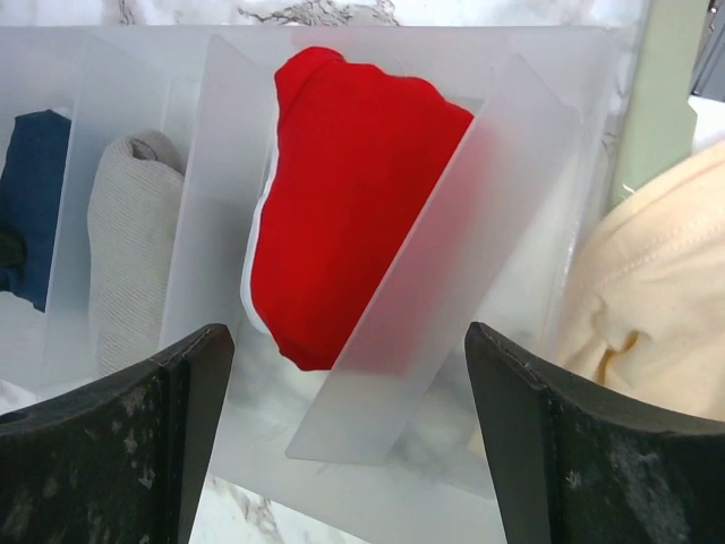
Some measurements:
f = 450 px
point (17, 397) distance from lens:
11.7 in.
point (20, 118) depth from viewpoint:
9.3 in.
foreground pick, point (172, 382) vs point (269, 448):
Point (172, 382).
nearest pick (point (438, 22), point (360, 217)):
Point (360, 217).
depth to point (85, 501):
2.8 in.
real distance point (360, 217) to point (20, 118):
8.1 in.
